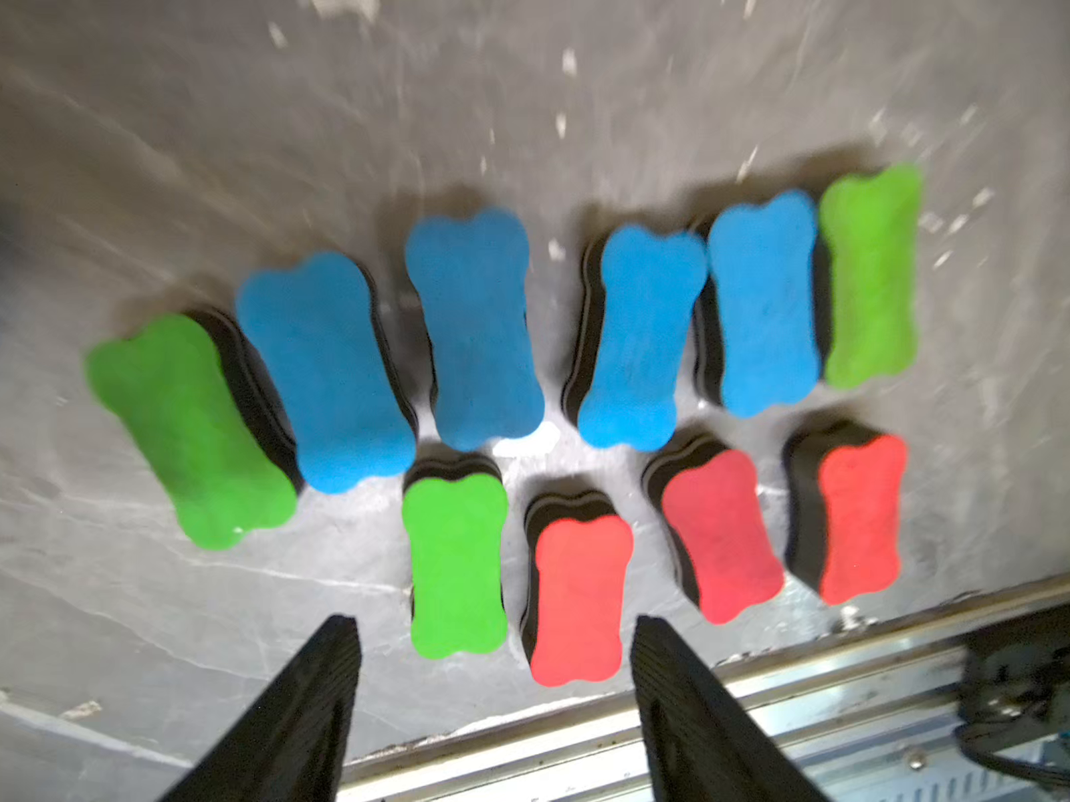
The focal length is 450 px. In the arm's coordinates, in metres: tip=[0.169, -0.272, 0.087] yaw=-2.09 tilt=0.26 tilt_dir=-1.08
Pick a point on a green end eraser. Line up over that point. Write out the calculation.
Green end eraser: pixel (455, 496)
Spot straight below the gripper: (461, 490)
Offset right in the picture ≈ -0.002 m
Offset up in the picture ≈ -0.002 m
Picture right, in the arm's axes = (cos(yaw), sin(yaw)) = (cos(-2.09), sin(-2.09)) = (-0.496, -0.868)
Picture up, in the arm's axes = (-sin(yaw), cos(yaw)) = (0.868, -0.496)
Move = offset right · picture right + offset up · picture up = -0.002 · (-0.496, -0.868) + (-0.002) · (0.868, -0.496) = (-0.001, 0.003) m
Goal = tip + move = (0.169, -0.272) + (-0.001, 0.003) = (0.168, -0.269) m
Length of the move = √((-0.001)² + 0.003²) = 0.003 m
Lined up before the move (within 0.02 m)? 0.003 < 0.02, so yes
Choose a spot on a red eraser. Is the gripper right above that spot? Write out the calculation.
Red eraser: pixel (701, 482)
Spot straight below the gripper: (461, 490)
Offset right in the picture ≈ 0.092 m
Offset up in the picture ≈ -0.004 m
Picture right, in the arm's axes = (cos(yaw), sin(yaw)) = (cos(-2.09), sin(-2.09)) = (-0.496, -0.868)
Picture up, in the arm's axes = (-sin(yaw), cos(yaw)) = (0.868, -0.496)
Move = offset right · picture right + offset up · picture up = 0.092 · (-0.496, -0.868) + (-0.004) · (0.868, -0.496) = (-0.049, -0.078) m
Goal = tip + move = (0.169, -0.272) + (-0.049, -0.078) = (0.120, -0.350) m
Length of the move = √((-0.049)² + (-0.078)²) = 0.092 m
Lined up (within 0.02 m)? 0.092 ≥ 0.02, so no
